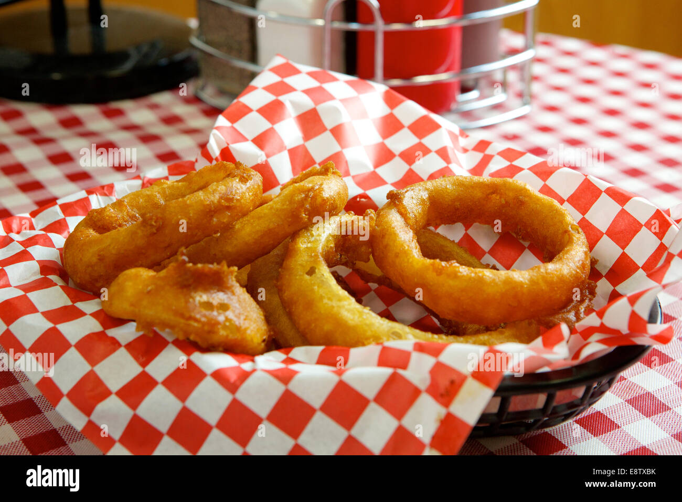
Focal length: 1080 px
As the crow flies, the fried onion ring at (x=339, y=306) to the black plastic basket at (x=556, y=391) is 84 millimeters.
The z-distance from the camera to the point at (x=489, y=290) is 385 millimeters.
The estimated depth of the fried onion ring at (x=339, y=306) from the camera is 383 millimeters.
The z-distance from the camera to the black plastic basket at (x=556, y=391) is 342 millimeters.
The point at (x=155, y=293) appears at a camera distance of 371 millimeters.
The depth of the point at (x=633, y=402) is 406 millimeters.
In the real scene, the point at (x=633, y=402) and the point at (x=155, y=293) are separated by 182 millimeters, point to point.
